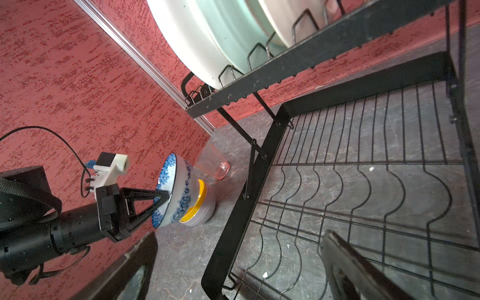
Moving the blue-white bowl @ (177, 180) toward the dish rack @ (359, 169): is that a move to the left or to the right in this view?
right
Would a 0.2 meters advance of the gripper leave its fingertips short of the spot where they're even with the dish rack @ (359, 169)? Answer yes or no.
no
